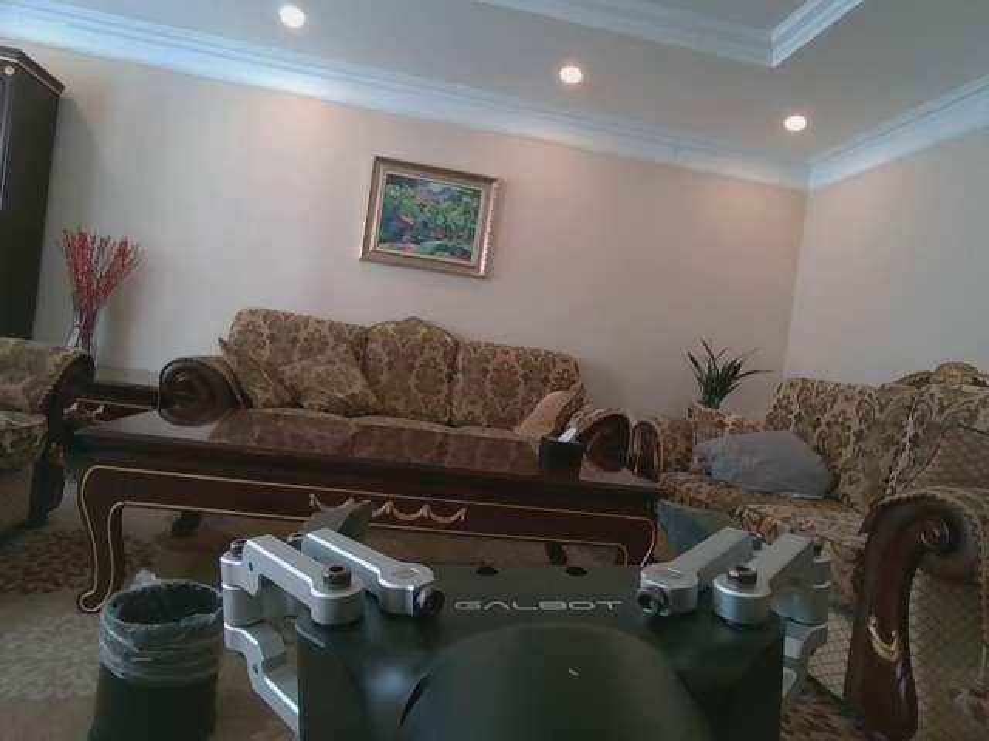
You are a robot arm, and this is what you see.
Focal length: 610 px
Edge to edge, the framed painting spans 2.6 feet.
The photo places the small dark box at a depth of 6.6 feet.
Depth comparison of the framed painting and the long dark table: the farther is the framed painting.
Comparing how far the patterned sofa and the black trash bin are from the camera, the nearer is the black trash bin.
